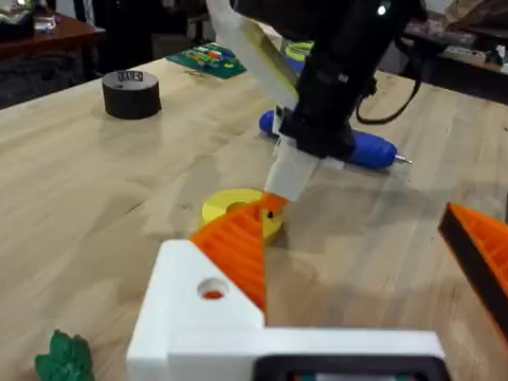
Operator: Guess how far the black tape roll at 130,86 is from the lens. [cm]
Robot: 59.2 centimeters
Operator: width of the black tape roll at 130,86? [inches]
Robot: 3.2 inches
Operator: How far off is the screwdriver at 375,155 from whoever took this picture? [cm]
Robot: 53.5 centimeters
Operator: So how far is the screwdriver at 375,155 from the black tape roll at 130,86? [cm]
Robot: 38.0 centimeters
